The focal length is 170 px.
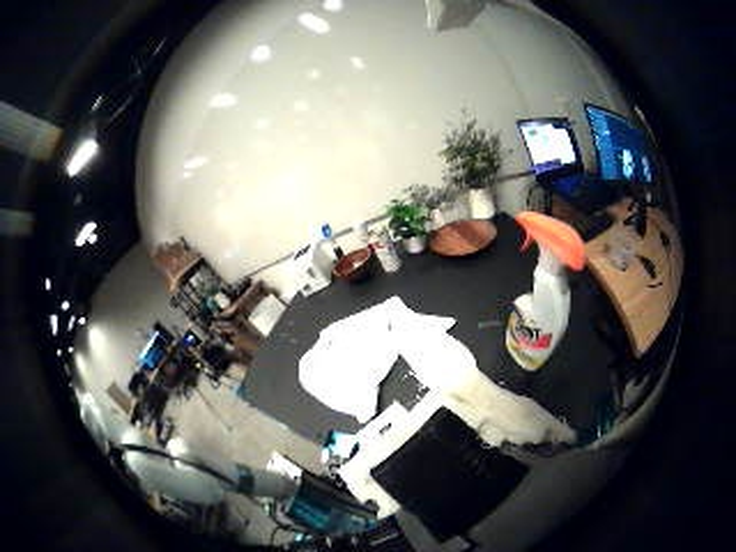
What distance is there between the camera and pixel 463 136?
1.648ft

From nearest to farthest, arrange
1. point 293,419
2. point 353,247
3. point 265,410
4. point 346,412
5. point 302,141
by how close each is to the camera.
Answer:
point 346,412, point 293,419, point 265,410, point 302,141, point 353,247

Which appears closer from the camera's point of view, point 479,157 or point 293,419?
point 293,419

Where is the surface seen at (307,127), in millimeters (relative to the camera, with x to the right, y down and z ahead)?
(-296, -738, 690)

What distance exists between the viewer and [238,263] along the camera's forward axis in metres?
1.505

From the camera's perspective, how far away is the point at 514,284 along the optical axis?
377mm

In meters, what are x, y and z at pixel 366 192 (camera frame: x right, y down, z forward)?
(0.007, -0.417, 0.847)

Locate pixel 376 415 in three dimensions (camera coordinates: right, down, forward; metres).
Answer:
(0.022, 0.299, 0.301)

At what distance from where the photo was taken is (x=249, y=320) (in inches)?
48.80

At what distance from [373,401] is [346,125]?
1029mm

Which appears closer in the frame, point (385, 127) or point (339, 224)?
point (385, 127)

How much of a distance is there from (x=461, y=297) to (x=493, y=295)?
0.088 meters

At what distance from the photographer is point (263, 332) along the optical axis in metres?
1.201

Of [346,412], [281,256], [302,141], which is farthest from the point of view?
[281,256]

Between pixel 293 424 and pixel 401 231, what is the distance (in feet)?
2.448

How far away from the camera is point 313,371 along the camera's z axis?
453 mm

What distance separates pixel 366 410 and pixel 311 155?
106.3cm

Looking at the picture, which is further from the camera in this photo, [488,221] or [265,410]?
[488,221]

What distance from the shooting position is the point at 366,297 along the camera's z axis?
0.647 m

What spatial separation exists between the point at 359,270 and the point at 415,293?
0.767 feet

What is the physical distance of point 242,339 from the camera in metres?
1.293

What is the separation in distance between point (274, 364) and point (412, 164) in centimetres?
102.9

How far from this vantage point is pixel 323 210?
0.970m
